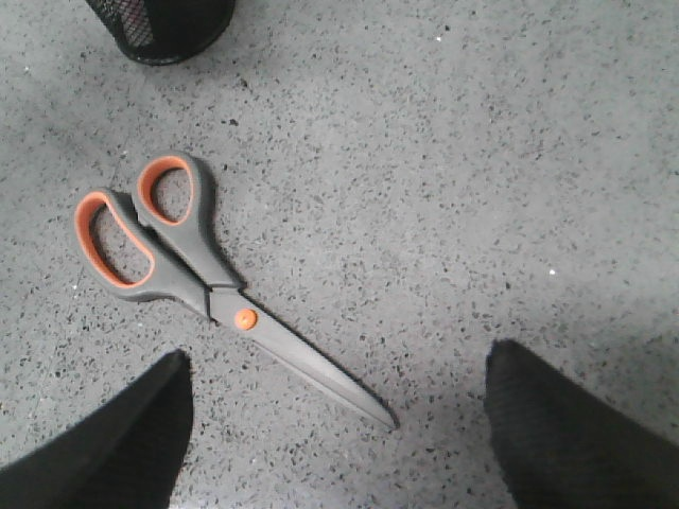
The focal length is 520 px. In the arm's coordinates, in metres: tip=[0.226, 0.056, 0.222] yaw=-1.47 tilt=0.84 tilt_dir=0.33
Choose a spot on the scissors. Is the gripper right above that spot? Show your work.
Scissors: at (189, 270)
Where the gripper would land: (412, 433)
Gap right in the image ≈ -0.102 m
Gap up in the image ≈ 0.080 m
Image right, in the arm's axes = (cos(yaw), sin(yaw)) = (cos(-1.47), sin(-1.47)) = (0.101, -0.995)
Image up, in the arm's axes = (-sin(yaw), cos(yaw)) = (0.995, 0.101)
Move = gap right · image right + gap up · image up = -0.102 · (0.101, -0.995) + 0.080 · (0.995, 0.101) = (0.069, 0.110) m
Goal = tip + move = (0.226, 0.056) + (0.069, 0.110) = (0.295, 0.166) m
Length of the move = √(0.069² + 0.110²) = 0.130 m
Lined up (within 0.02 m)? 0.130 ≥ 0.02, so no
